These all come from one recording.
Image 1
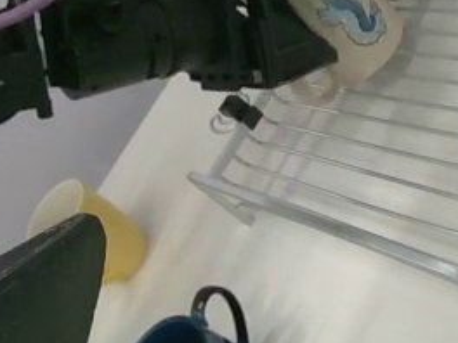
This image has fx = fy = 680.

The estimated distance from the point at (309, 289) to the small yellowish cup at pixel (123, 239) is 23.7 centimetres.
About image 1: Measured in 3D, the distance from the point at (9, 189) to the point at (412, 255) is 58.0 centimetres.
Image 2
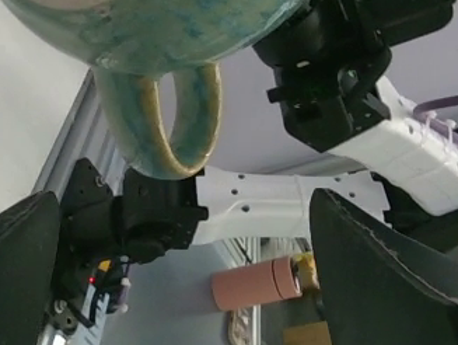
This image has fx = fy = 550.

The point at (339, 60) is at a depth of 34.8 centimetres.
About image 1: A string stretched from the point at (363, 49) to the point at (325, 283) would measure 19.9 centimetres.
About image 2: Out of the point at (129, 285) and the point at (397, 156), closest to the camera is the point at (397, 156).
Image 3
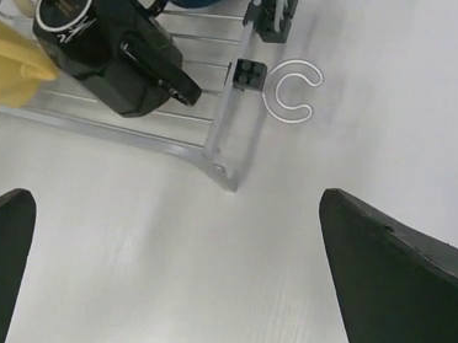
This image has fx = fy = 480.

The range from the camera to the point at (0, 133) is 51.1 centimetres.
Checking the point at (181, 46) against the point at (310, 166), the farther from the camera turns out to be the point at (181, 46).
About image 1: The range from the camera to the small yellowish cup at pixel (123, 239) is 72.7 centimetres.
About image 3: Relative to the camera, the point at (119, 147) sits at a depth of 45.5 centimetres.
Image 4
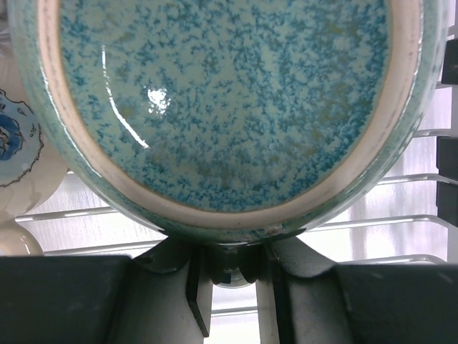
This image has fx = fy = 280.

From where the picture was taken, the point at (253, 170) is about 7.7 centimetres away.
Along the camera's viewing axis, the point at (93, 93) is 7.3 centimetres out.
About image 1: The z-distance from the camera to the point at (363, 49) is 56.7 centimetres.
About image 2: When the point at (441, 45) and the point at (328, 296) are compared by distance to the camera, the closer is the point at (328, 296).
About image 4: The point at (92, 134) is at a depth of 7.5 centimetres.
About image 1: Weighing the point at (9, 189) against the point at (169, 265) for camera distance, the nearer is the point at (169, 265).
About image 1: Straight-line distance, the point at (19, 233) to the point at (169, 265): 27.9 centimetres.
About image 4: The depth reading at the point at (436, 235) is 19.8 centimetres.
